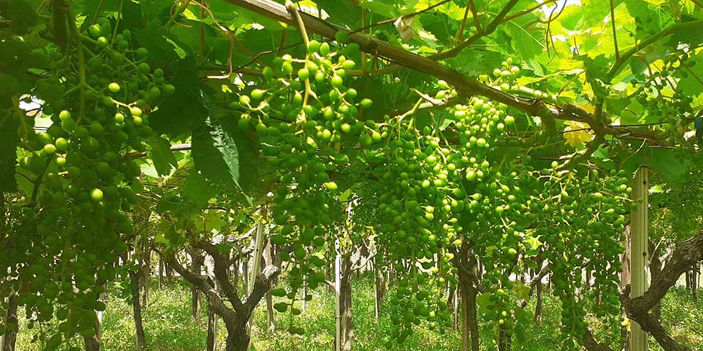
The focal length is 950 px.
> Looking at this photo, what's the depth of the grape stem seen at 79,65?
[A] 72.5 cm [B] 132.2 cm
B
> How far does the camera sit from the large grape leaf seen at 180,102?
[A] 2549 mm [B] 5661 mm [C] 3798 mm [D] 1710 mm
D
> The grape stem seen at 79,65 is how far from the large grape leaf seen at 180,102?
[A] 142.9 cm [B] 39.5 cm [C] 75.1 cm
B
